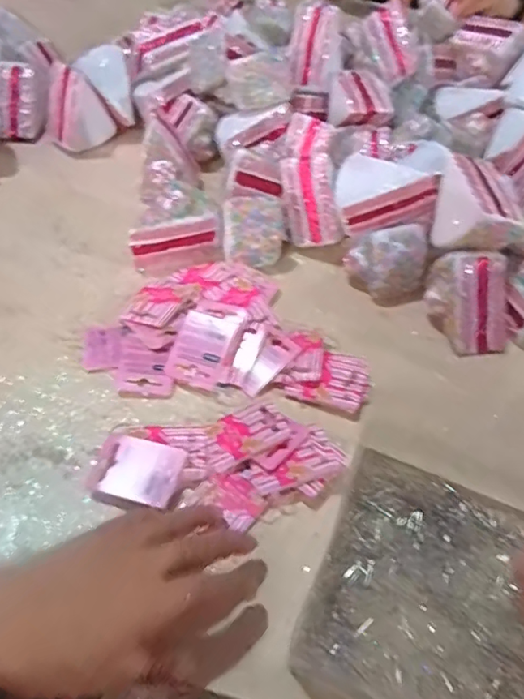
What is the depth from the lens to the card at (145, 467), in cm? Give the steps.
Edges: (97, 463), (177, 485)
Actual span parallel to the image plane ≈ 6.0 cm
Span in pixels = √((177 - 97)² + (485 - 463)²) = 83 px
Focal length ≈ 540 px
Depth = focal length · actual span / span in pixels = 540 · 6.0 / 83 = 39.0 cm
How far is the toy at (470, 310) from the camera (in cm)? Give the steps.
Edges: (464, 251), (464, 356)
Actual span parallel to the image plane ≈ 9.8 cm
Span in pixels = 356 - 251 = 105 px
Depth = focal length · actual span / span in pixels = 540 · 9.8 / 105 = 50.4 cm
